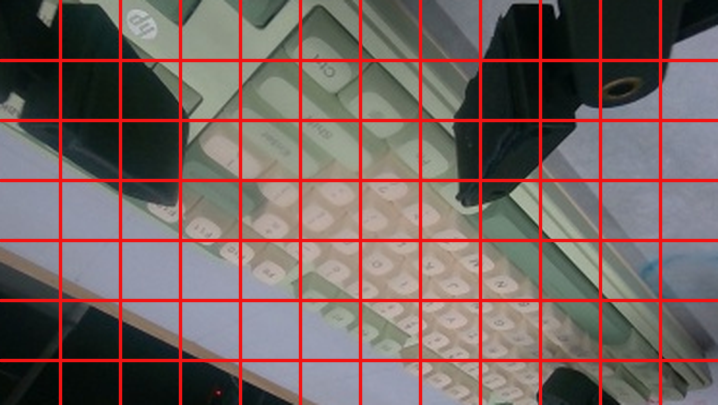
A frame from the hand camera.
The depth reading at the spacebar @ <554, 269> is 17.6 cm.
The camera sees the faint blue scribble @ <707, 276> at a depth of 20.0 cm.
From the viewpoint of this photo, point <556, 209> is 16.4 cm away.
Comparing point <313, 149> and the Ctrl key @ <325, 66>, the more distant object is point <313, 149>.
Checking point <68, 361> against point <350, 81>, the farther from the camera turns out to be point <68, 361>.
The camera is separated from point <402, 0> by 13.6 cm.
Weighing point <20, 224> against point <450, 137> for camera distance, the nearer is point <450, 137>.
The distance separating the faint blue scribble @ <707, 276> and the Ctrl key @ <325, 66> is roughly 20.8 cm.
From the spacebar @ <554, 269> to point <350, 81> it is 11.7 cm.
